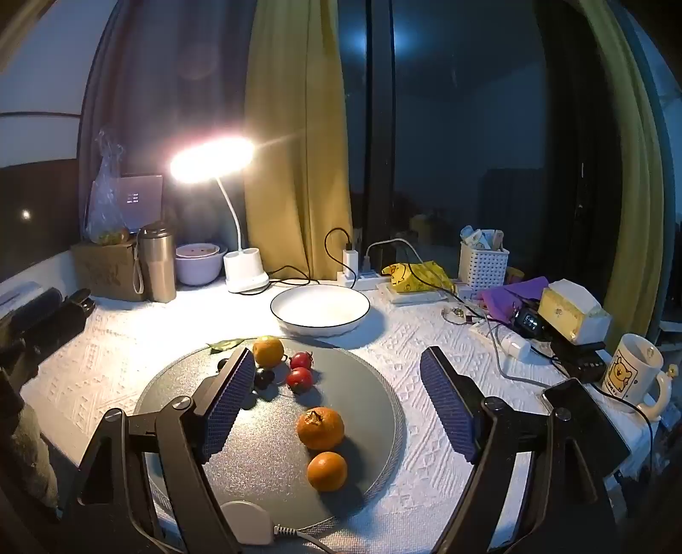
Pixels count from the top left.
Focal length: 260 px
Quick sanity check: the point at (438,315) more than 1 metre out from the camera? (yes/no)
no
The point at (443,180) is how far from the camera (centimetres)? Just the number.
66.2
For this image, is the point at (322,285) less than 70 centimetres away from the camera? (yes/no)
yes
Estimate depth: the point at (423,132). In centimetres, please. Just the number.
60.2
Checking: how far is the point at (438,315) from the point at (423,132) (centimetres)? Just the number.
48.0
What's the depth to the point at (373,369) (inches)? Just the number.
13.2
